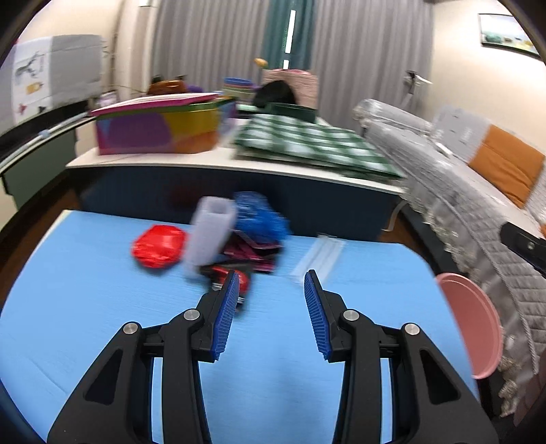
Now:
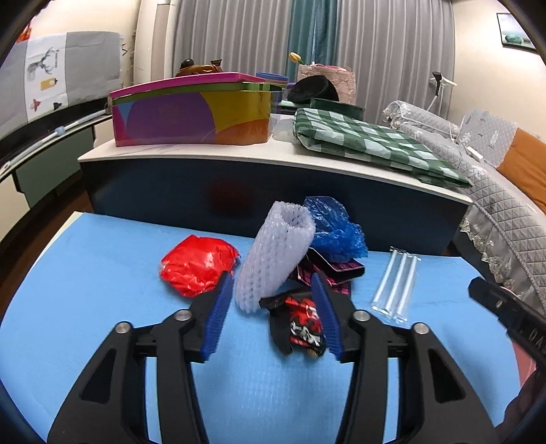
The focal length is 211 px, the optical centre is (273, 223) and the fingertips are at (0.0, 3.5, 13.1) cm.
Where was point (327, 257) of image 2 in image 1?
[254, 238]
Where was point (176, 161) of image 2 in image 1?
[143, 168]
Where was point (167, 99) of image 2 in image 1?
[136, 118]
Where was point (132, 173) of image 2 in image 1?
[110, 177]
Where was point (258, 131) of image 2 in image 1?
[205, 141]
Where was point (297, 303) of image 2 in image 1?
[224, 271]
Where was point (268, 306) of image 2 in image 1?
[202, 272]
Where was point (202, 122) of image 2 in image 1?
[162, 136]
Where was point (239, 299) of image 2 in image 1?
[185, 268]
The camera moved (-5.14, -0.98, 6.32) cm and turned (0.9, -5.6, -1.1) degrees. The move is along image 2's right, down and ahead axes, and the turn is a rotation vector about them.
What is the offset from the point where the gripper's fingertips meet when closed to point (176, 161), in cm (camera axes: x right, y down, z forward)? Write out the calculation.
In image 1: (143, 168)
Lens distortion: too large to triangulate
Depth by eye ≈ 20.8 cm
Right of the camera ≈ -10.6 cm
Down from the camera ≈ -6.8 cm
Offset = (right, down, depth) - fingertips = (-10.6, -6.8, 20.8) - (0.0, 3.5, 13.1) = (-10.6, -10.3, 7.7) cm
Between the fingers? no
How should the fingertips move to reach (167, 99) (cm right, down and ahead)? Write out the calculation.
In image 1: (136, 118)
Lens distortion: too large to triangulate
Depth by eye ≈ 19.6 cm
Right of the camera ≈ -12.6 cm
Down from the camera ≈ -14.7 cm
Offset = (right, down, depth) - fingertips = (-12.6, -14.7, 19.6) - (0.0, 3.5, 13.1) = (-12.6, -18.2, 6.5) cm
Between the fingers? no
